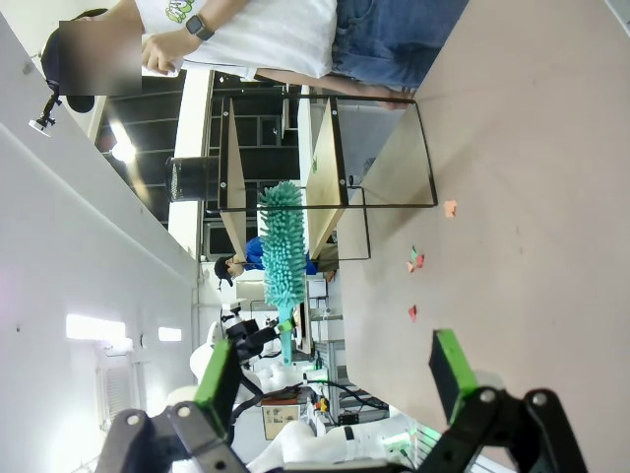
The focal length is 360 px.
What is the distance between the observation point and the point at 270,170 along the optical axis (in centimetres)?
566.0

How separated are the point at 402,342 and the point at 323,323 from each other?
7.867ft

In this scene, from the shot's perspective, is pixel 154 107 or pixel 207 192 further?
pixel 154 107

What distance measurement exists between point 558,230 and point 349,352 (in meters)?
0.98

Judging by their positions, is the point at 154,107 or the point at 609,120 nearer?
the point at 609,120

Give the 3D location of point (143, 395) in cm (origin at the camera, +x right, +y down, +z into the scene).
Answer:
(-178.6, 156.6, 313.7)

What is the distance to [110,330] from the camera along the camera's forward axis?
266.9 cm

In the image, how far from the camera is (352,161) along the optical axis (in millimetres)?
2208

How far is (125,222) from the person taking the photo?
3123mm

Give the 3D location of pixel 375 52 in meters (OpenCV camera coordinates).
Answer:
(0.135, -0.432, 0.714)

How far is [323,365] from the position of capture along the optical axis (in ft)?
8.71

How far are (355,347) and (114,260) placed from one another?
267.5 cm

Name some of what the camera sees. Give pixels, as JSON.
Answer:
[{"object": "shelf", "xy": [235, 167]}]

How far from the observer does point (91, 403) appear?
2.12m

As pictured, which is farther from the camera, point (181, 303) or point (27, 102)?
point (181, 303)

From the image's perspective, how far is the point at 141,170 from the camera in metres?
5.34

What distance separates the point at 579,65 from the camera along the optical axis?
0.23 meters

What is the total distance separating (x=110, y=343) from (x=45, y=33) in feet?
8.94
